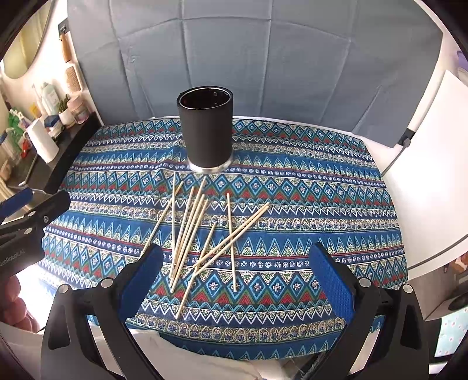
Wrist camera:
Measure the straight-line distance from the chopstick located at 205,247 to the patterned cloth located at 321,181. Roughly 31.4 centimetres.
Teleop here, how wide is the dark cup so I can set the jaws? Best guess: 10.1 centimetres.
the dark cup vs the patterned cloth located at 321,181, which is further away The patterned cloth, by depth.
